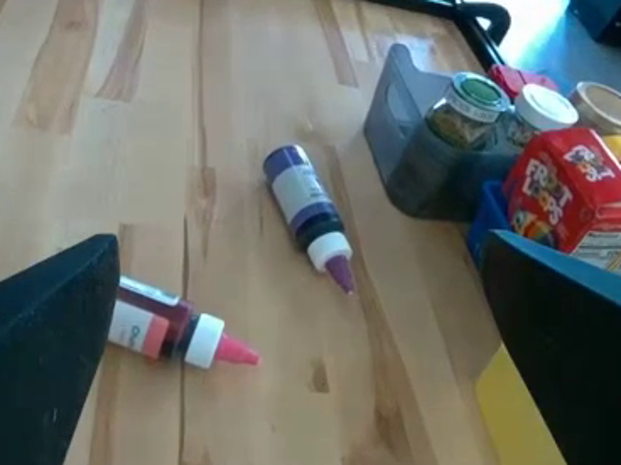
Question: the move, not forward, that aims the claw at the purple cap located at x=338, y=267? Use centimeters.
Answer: right 4.1 / down 13.1

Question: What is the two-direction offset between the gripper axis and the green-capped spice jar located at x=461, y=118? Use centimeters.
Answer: right 13.5 / down 4.8

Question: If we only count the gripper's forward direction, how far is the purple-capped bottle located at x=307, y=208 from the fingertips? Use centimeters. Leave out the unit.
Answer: 25.2

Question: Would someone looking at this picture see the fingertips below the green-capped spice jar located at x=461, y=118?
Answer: yes

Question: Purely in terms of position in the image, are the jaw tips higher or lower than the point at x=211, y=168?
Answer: lower

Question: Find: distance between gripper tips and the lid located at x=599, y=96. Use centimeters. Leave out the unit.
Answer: 41.8

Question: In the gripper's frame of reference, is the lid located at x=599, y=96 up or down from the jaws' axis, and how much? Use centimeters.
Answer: down 4.0

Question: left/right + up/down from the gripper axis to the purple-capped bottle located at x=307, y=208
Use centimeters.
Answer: right 2.2 / down 10.2

